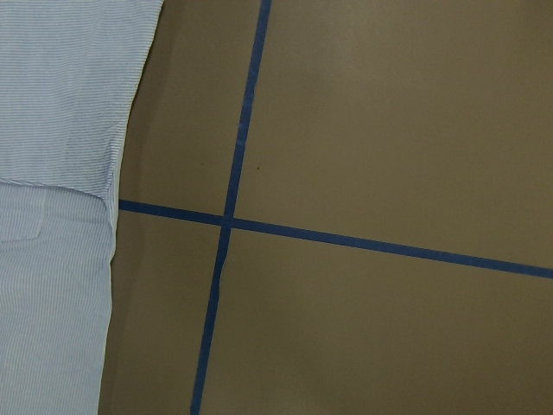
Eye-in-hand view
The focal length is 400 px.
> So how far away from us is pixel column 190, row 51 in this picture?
Its depth is about 382 millimetres.
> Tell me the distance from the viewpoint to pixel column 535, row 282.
Roughly 408 millimetres from the viewpoint.
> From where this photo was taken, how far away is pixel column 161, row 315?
I'd estimate 394 millimetres.
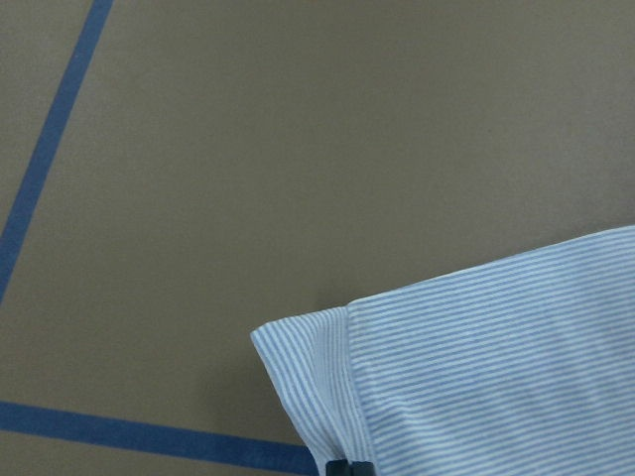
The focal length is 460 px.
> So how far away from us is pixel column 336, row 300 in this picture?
Its depth is about 197 millimetres.
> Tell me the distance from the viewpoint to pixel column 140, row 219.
Roughly 204 millimetres from the viewpoint.
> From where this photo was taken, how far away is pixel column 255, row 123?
I'd estimate 224 millimetres.
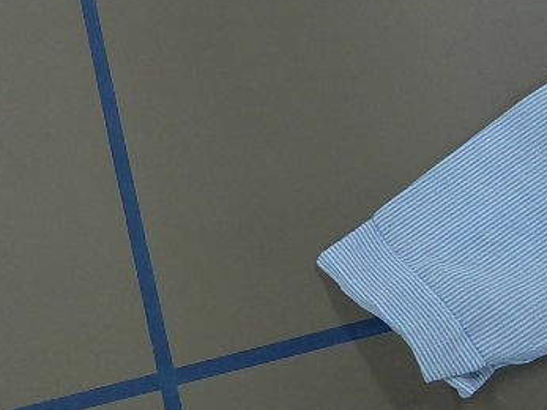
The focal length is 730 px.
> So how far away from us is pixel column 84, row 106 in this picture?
Its depth is about 477 millimetres.
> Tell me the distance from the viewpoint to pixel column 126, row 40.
Roughly 487 millimetres from the viewpoint.
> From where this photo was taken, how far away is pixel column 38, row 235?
I'd estimate 457 millimetres.
